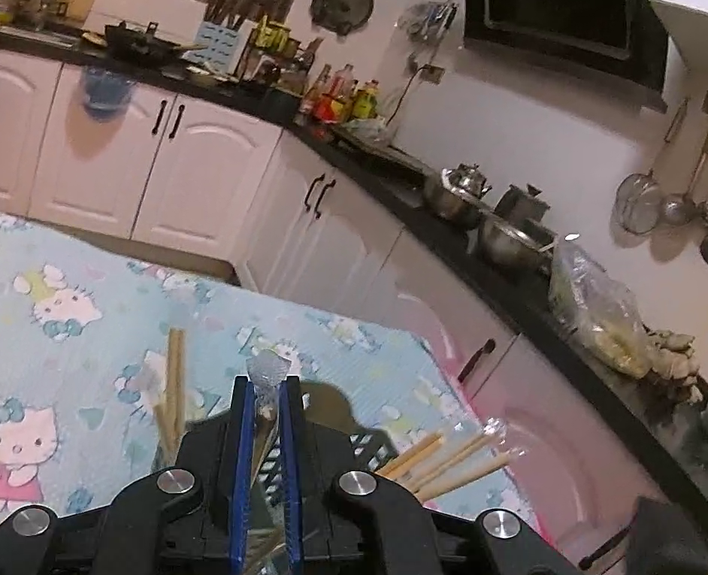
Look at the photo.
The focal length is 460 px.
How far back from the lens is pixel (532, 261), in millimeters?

816 mm.

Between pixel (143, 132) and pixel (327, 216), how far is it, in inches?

27.9 in.

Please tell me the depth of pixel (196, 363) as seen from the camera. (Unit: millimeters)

491 mm.

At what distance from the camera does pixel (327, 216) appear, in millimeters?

1300 mm.

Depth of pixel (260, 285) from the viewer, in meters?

1.570 m.

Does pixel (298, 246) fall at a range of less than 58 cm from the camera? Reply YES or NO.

NO.

